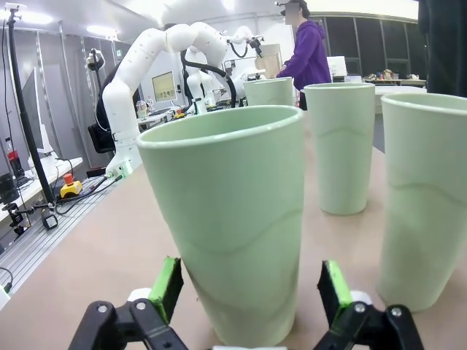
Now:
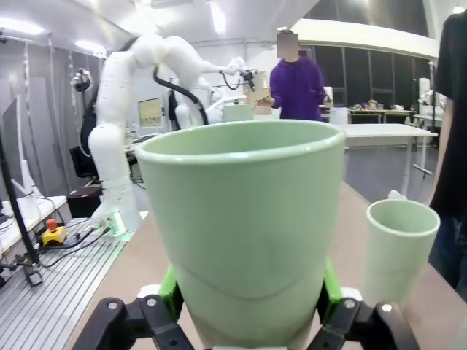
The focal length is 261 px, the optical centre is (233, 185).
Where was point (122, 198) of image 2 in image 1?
[132, 148]
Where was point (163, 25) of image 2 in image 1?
[172, 4]
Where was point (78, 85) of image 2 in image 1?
[91, 65]
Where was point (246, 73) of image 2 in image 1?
[253, 40]
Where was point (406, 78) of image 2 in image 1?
[419, 47]
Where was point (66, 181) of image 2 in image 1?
[87, 160]
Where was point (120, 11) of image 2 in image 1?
out of view
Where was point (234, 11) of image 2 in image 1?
out of view
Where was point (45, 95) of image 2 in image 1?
[61, 80]
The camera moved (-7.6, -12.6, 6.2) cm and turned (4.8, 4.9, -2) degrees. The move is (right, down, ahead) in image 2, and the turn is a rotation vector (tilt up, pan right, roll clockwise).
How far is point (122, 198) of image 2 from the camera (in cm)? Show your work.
Match in image 1: (132, 148)
Lens distortion: too large to triangulate
Depth by eye ≈ 87.1 cm
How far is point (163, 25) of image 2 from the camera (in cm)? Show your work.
Match in image 1: (172, 4)
Lens distortion: too large to triangulate
Depth by eye ≈ 402.1 cm
